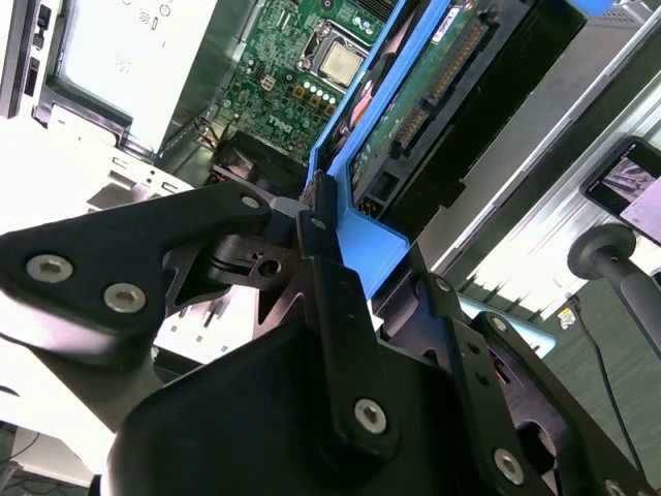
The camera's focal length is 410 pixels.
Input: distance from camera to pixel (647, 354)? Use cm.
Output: around 179.6 cm
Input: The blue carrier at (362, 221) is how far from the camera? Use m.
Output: around 0.128 m
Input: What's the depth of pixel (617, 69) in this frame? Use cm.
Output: around 25.7 cm
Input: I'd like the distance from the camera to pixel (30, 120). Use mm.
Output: around 280 mm
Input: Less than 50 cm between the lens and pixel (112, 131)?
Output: yes
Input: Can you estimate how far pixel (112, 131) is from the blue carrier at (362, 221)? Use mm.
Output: around 236 mm
